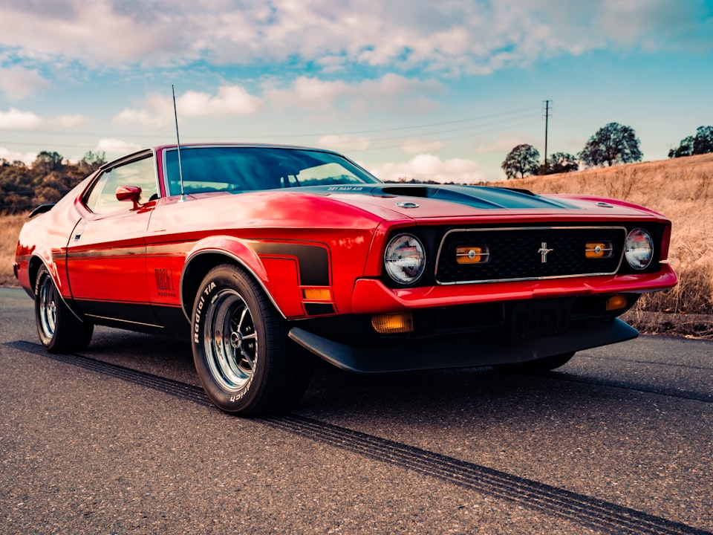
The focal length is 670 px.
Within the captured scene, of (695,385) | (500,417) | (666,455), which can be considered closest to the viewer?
(666,455)

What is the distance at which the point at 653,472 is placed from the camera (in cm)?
229

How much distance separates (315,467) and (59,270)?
3.17 metres

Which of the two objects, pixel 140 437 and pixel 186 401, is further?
pixel 186 401

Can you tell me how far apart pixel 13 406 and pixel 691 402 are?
338 cm

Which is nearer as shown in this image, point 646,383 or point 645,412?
point 645,412

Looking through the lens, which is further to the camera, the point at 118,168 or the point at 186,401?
the point at 118,168

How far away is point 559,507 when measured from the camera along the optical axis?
6.64ft

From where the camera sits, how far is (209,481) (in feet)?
7.61

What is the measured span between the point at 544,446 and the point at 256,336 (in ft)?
4.22

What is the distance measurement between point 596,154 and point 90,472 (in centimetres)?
7962

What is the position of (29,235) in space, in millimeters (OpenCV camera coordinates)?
(-2678, -258, 5441)

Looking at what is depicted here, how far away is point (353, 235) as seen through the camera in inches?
101

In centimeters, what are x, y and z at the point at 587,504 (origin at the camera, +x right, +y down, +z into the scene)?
(70, 72, 204)

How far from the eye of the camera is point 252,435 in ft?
9.32

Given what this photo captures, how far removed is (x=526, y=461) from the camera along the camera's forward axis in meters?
2.42

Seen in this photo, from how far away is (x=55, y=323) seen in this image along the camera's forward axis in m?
4.96

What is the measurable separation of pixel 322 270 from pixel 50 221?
3342 mm

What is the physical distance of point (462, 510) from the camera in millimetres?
2007

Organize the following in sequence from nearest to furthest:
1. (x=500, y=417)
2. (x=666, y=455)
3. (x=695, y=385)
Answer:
(x=666, y=455)
(x=500, y=417)
(x=695, y=385)

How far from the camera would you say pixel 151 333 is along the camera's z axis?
400 cm

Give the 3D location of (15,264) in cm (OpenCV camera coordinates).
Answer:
(-299, -3, 581)

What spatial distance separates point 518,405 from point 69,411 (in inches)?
86.6
